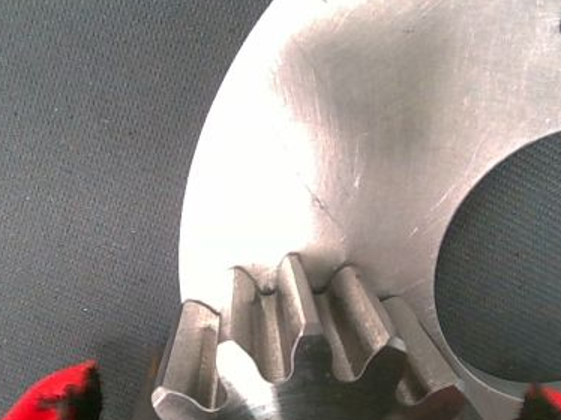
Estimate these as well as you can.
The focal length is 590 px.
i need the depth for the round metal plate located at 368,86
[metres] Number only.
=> 0.094
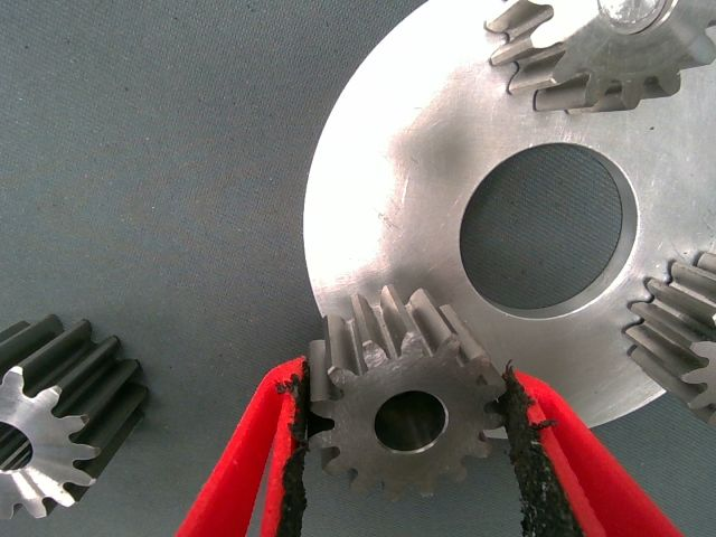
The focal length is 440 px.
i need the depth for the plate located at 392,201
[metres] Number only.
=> 0.122
